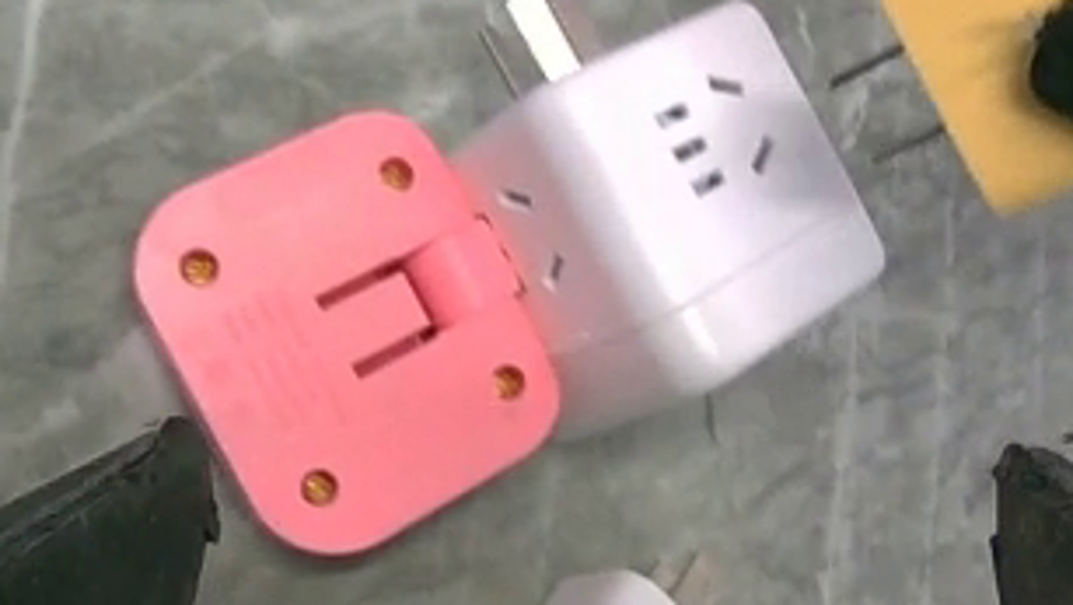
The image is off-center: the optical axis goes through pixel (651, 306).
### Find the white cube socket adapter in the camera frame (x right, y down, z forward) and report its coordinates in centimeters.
(0.4, -1.6, 22.5)

